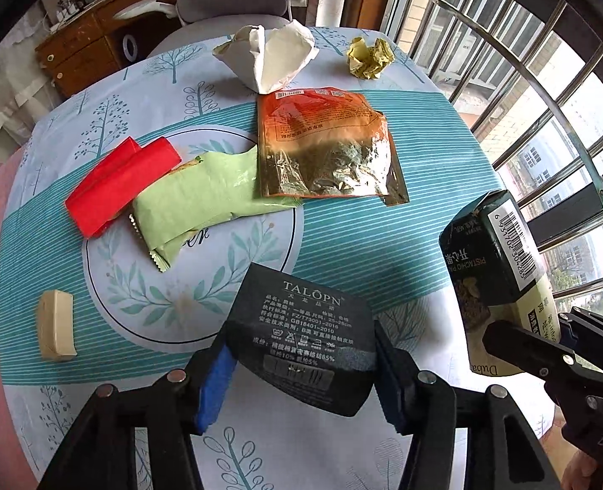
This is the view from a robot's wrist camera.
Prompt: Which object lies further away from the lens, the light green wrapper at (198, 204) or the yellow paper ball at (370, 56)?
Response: the yellow paper ball

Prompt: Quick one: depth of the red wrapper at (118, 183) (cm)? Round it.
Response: 14 centimeters

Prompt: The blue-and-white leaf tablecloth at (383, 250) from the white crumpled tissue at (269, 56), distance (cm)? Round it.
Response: 21 centimeters

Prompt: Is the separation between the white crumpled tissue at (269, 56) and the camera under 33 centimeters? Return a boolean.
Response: true

